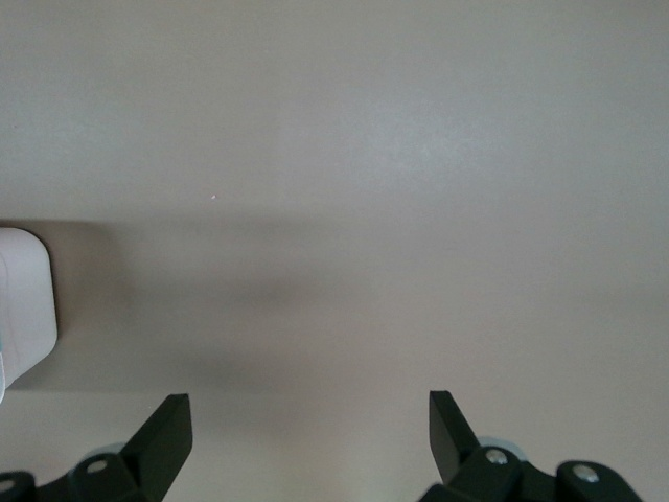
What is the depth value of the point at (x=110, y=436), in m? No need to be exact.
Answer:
That's 0.62m.
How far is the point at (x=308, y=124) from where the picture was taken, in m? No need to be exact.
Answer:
Roughly 0.53m from the viewpoint.
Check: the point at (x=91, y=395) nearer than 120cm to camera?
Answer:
Yes.
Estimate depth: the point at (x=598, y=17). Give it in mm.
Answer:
498mm or so.
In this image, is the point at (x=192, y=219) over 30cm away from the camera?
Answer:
Yes.
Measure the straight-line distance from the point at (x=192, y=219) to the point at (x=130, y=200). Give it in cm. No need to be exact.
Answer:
Estimated: 9cm.
